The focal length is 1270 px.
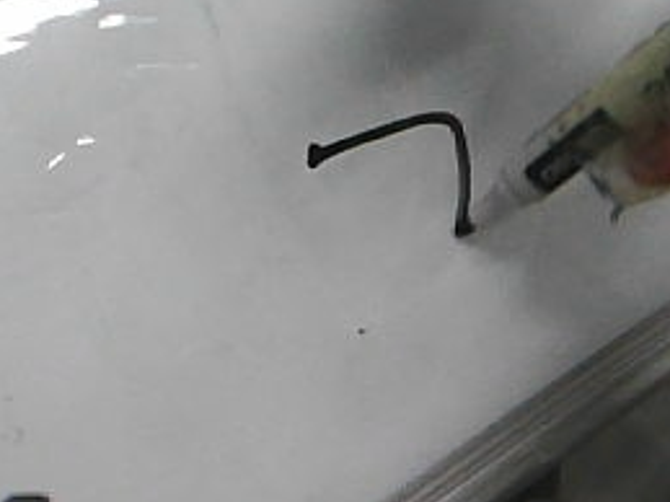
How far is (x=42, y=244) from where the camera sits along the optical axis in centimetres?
29.2

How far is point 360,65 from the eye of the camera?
0.331m

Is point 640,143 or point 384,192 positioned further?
point 384,192

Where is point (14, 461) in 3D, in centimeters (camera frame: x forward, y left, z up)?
(29.2, 7.4, -4.8)

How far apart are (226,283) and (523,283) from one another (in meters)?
0.092

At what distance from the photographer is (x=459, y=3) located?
1.126ft

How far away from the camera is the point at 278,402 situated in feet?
1.070

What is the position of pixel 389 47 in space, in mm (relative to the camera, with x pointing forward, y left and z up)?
(334, -14, 53)

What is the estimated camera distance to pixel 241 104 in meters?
0.315

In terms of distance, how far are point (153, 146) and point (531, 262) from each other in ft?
0.389

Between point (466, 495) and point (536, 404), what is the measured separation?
0.035 meters

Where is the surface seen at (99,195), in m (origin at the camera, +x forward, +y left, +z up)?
(0.298, 0.055, 0.013)

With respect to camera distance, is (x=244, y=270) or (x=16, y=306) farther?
(x=244, y=270)

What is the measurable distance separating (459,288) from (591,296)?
47mm

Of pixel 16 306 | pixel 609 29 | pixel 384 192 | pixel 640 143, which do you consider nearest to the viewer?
pixel 16 306

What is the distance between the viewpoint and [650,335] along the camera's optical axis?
384mm

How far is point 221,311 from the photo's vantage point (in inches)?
12.44

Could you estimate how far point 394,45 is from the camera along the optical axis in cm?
33.5

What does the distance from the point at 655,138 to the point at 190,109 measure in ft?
0.370

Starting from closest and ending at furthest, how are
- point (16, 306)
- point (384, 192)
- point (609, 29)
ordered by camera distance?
point (16, 306), point (384, 192), point (609, 29)

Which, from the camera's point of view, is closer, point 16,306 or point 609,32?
point 16,306

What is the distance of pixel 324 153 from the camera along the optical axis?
32.7 centimetres

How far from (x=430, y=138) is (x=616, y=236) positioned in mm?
71
